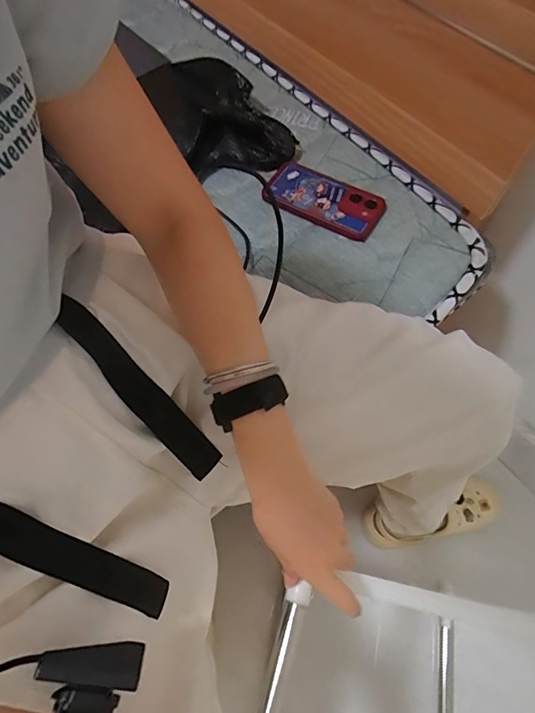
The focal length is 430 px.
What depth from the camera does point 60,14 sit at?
0.194 meters

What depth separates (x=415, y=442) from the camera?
426 millimetres

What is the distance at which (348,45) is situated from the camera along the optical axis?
1.944ft

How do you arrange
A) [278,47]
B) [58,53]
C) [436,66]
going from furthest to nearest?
[278,47] > [436,66] > [58,53]

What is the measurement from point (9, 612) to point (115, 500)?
111mm

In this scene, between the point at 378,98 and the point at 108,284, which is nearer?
the point at 108,284

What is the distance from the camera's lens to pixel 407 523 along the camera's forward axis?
2.243ft

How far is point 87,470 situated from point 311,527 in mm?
178

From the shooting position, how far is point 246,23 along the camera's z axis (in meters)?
0.712

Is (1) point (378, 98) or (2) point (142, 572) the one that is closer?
(2) point (142, 572)

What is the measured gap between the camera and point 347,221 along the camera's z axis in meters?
0.580

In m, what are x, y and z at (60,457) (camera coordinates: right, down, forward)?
(-0.155, 0.075, 0.319)

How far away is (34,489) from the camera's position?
0.318 metres

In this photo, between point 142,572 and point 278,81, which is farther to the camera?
point 278,81

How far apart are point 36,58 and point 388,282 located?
0.446 m

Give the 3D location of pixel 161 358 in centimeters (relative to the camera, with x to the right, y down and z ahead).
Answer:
(-9.1, 0.2, 36.7)

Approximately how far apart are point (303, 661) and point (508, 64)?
0.899 metres

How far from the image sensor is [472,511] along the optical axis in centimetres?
75.5

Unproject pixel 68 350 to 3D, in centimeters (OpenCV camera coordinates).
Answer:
(-14.4, -0.5, 31.0)

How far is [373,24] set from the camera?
552 mm

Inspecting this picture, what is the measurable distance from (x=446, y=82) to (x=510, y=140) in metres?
0.112

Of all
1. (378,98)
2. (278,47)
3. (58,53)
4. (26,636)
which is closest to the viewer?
(58,53)

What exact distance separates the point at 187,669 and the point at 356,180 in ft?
2.080
